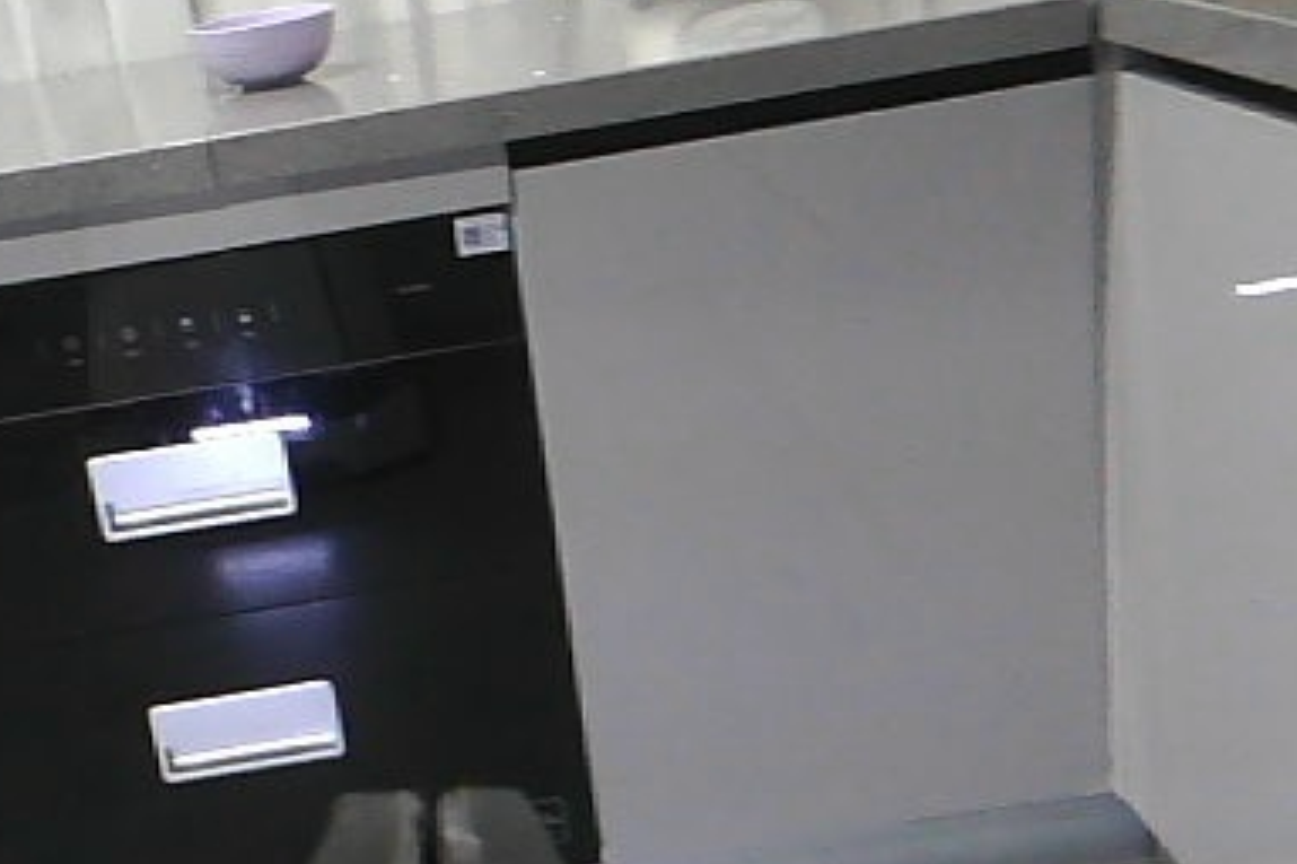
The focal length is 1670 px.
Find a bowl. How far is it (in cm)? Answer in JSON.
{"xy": [259, 49], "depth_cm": 144.9}
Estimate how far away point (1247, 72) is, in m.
1.083
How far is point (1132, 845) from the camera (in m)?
1.581
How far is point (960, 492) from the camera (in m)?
1.426
